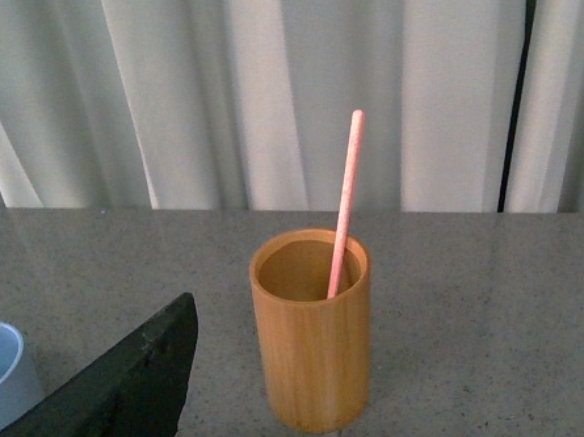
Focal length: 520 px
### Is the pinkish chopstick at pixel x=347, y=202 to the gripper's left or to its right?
Pretty sure it's left.

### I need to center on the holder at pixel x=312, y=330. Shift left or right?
Left for the holder at pixel x=312, y=330.

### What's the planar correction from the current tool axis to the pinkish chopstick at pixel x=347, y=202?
It's 2 centimeters to the left and 12 centimeters down in the gripper's frame.

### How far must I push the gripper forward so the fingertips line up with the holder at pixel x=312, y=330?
About 16 centimeters along the axis.

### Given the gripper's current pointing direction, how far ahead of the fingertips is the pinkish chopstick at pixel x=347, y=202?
The pinkish chopstick at pixel x=347, y=202: 24 centimeters.

